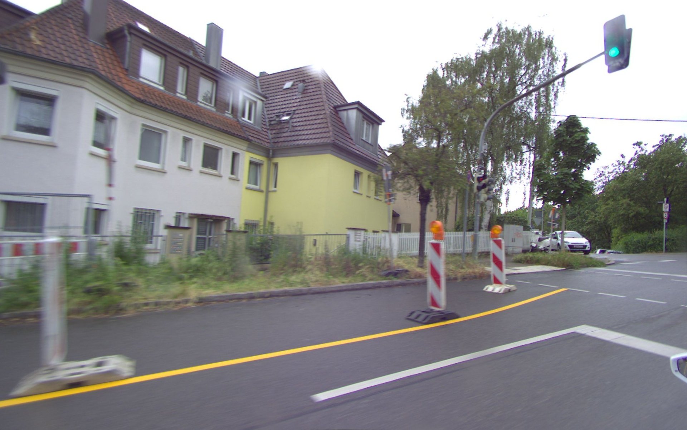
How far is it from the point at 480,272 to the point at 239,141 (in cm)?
1215

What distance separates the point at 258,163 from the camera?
60.0 feet

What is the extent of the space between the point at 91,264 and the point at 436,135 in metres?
8.11

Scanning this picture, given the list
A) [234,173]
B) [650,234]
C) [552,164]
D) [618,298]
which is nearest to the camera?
[618,298]

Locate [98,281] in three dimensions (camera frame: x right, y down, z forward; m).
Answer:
(-4.05, 1.00, 5.77)

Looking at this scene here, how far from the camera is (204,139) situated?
1517 cm

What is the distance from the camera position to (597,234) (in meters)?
48.4

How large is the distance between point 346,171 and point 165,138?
843cm

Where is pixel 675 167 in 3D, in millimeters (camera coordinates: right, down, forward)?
(29944, -4383, 32062)

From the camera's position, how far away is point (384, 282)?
856cm

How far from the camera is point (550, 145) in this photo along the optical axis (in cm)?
1432

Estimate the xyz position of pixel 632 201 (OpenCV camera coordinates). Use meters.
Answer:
(26.02, -1.43, 32.01)

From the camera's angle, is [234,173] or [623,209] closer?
[234,173]

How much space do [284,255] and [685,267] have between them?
1300 centimetres

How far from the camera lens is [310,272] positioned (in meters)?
8.34

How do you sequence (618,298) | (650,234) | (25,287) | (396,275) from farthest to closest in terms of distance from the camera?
(650,234) > (396,275) > (618,298) > (25,287)

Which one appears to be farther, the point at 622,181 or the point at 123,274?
the point at 622,181

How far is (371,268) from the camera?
30.4 feet

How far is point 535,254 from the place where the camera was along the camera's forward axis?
13.5 meters

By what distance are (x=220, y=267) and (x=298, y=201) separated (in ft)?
30.1

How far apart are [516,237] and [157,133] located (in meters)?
17.2

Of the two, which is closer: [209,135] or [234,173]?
[209,135]

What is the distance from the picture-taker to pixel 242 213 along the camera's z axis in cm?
1718
